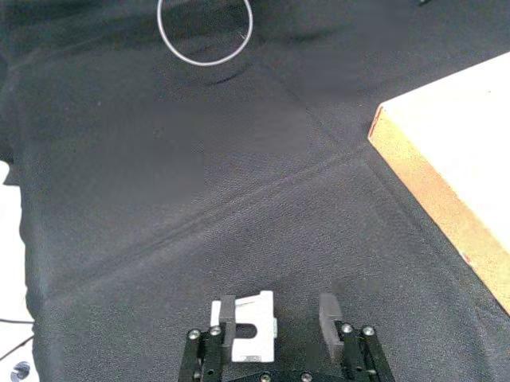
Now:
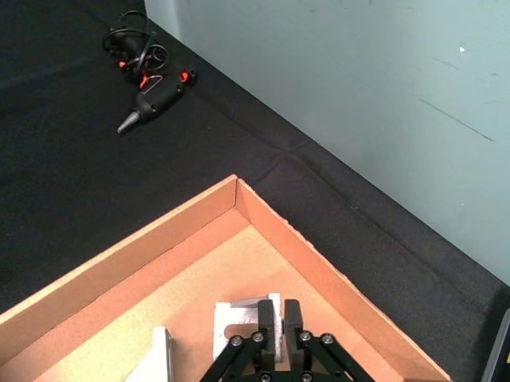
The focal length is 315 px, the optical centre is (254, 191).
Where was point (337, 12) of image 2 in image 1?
out of view
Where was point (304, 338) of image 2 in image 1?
on the gripper
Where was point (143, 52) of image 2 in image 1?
out of view
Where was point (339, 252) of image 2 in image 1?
out of view
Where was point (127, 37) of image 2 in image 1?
out of view
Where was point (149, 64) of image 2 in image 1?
out of view
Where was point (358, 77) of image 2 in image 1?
out of view
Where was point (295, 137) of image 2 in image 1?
out of view
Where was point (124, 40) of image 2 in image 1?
out of view
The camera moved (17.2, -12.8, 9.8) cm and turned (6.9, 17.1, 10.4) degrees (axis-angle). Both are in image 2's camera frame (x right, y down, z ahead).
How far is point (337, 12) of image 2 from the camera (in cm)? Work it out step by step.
Match in image 1: out of view, so can't triangulate
Depth by eye ≈ 53.5 cm
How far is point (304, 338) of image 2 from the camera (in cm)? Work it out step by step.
Match in image 1: it moves with the camera, so can't triangulate
Depth by eye ≈ 13.5 cm
